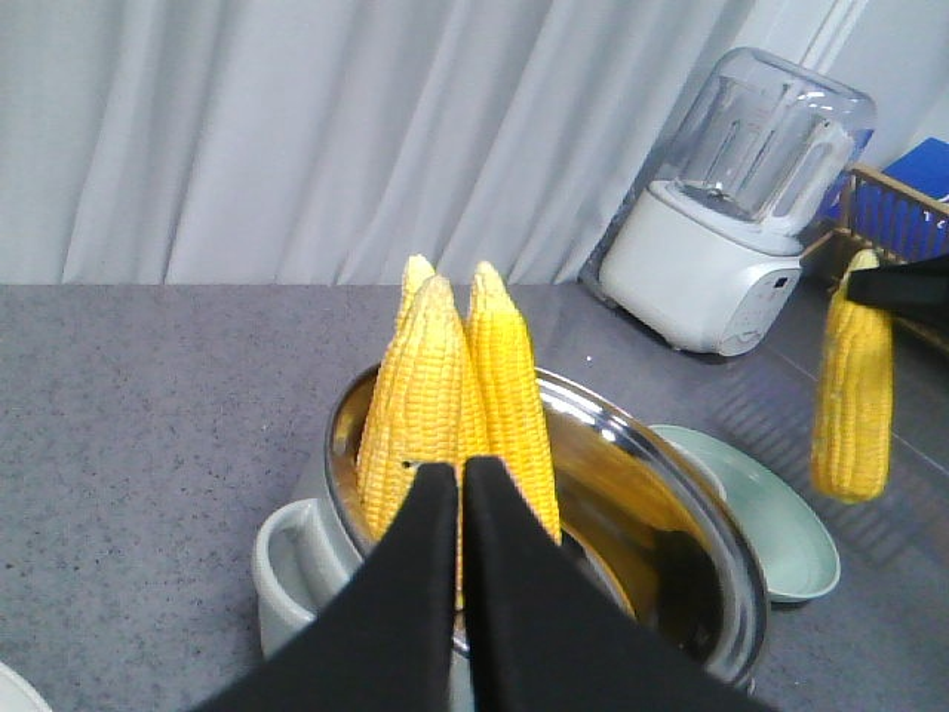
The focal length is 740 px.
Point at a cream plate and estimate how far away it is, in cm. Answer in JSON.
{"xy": [792, 542], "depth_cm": 67.0}
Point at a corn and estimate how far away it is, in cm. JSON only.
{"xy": [854, 386], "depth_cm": 47.2}
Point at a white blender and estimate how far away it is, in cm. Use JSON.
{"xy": [703, 266], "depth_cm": 89.7}
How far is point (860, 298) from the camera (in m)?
0.467
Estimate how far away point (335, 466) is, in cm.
34.9
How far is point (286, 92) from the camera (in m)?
0.615
